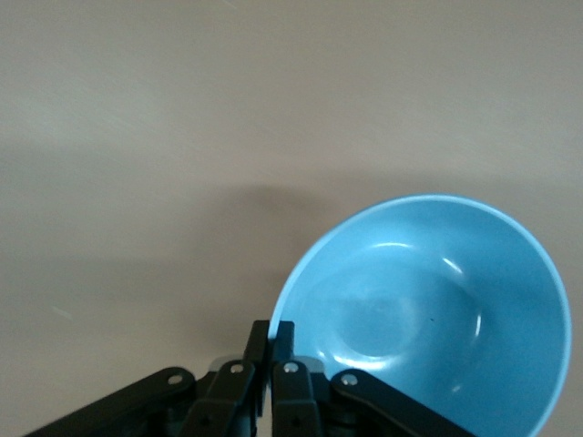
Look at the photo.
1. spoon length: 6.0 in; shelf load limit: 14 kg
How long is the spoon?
The spoon is 6.0 in long.
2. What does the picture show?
A black robotic gripper is at the rim of a shiny blue bowl against a plain, pale surface.
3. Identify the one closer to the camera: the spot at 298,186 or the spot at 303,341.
the spot at 303,341
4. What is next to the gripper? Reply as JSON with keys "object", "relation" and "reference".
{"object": "blue bowl", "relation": "next to", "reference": "black gripper"}
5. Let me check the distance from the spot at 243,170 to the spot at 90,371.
196 millimetres
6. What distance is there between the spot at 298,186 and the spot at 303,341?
116 millimetres
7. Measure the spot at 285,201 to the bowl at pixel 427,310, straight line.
123 millimetres
